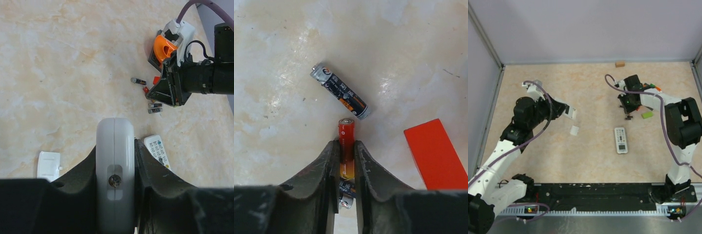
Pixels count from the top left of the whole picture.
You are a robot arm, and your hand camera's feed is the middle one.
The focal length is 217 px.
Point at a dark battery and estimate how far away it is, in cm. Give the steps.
Position in the image: (339, 90)
Opposite edges: (314, 66), (366, 116)
Span in pixels = √((366 − 314)² + (116 − 66)²) = 72 px
Actual span ≈ 4.4 cm
Distance = focal length × actual span / span in pixels = 217 × 4.4 / 72 = 13.3 cm
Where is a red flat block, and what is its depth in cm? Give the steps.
Position in the image: (436, 153)
Opposite edges: (418, 169), (455, 151)
Span in pixels = √((455 − 418)² + (169 − 151)²) = 41 px
Actual span ≈ 2.6 cm
Distance = focal length × actual span / span in pixels = 217 × 2.6 / 41 = 13.8 cm
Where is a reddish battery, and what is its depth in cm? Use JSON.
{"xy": [346, 134], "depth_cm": 13.8}
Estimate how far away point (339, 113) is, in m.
0.142
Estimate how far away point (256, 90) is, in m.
0.135
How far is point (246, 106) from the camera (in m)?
0.139
